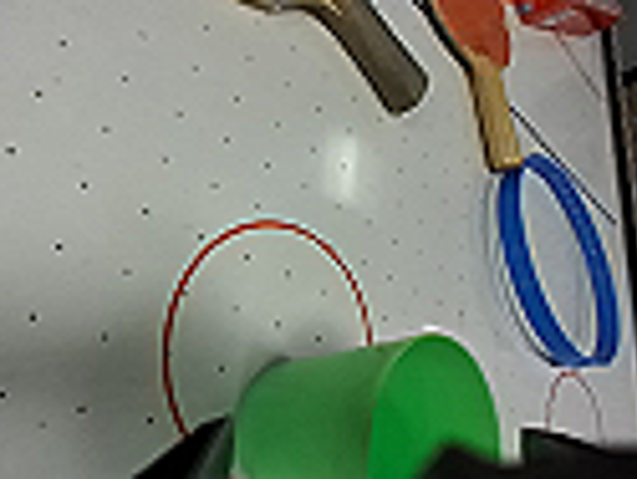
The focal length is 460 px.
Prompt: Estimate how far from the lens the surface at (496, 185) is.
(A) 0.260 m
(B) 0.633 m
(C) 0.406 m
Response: (C) 0.406 m

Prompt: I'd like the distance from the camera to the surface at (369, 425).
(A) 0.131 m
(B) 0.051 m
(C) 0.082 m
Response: (A) 0.131 m

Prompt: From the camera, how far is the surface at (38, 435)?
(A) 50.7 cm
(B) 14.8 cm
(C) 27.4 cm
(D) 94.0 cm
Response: (B) 14.8 cm

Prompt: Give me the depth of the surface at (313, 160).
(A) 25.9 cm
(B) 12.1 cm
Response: (A) 25.9 cm

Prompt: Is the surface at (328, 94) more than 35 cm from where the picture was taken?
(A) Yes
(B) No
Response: (B) No

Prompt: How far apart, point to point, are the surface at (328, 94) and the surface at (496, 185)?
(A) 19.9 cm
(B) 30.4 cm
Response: (A) 19.9 cm

